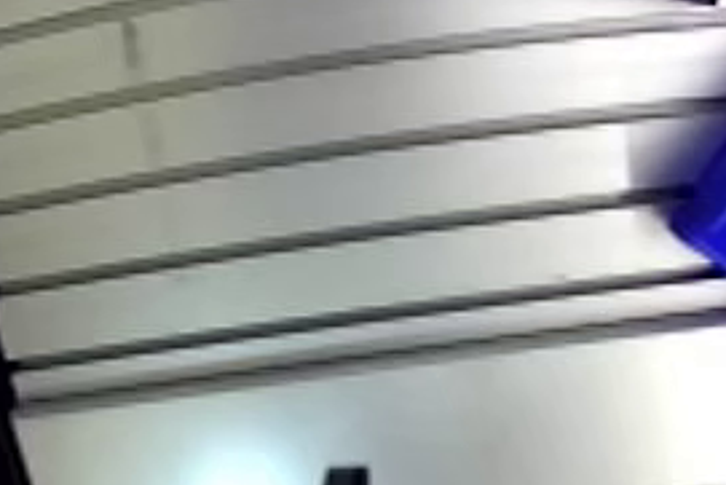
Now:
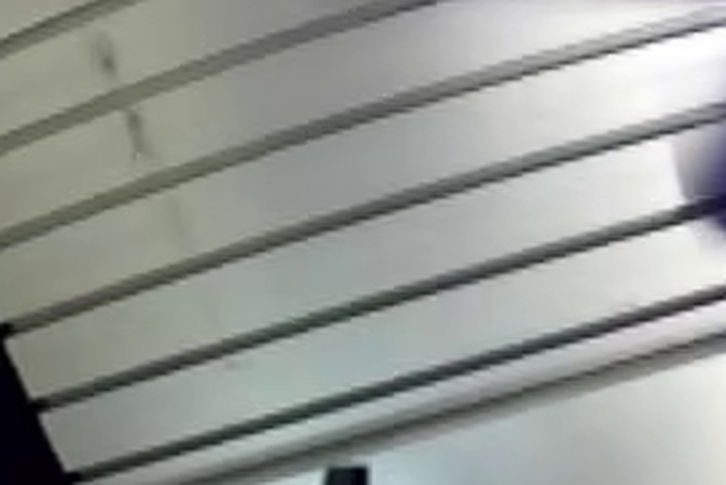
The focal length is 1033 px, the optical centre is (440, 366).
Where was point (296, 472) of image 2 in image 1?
[232, 388]
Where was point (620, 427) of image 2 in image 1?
[540, 391]
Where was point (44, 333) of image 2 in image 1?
[9, 222]
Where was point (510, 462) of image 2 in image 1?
[432, 409]
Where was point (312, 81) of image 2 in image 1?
[302, 21]
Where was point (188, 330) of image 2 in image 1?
[148, 239]
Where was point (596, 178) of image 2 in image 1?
[551, 151]
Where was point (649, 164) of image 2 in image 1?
[604, 147]
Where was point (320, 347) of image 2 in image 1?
[269, 272]
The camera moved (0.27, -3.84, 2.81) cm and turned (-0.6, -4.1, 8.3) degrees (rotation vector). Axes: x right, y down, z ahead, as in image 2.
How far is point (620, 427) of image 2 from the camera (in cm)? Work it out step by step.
Match in image 1: (540, 391)
Lens distortion: small
With the camera's turn undone = (540, 391) rotated by (0.6, 4.1, -8.3) degrees = (617, 360)
Disparity in y = 360 − 427 = -67 px
Pixels from centre = 360 − 366 = -6 px
Depth = (focal length × move down − pixels from centre × move ahead) / disparity = (1033 × (-3.84) − (-6) × 2.81) / (-67) = (-3966.72 − (-16.86)) / (-67) = -3949.86 / (-67) = 59.0 cm
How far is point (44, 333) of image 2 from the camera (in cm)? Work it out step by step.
Match in image 1: (9, 222)
Lens distortion: too large to triangulate
Estimated depth ≈ 56.0 cm
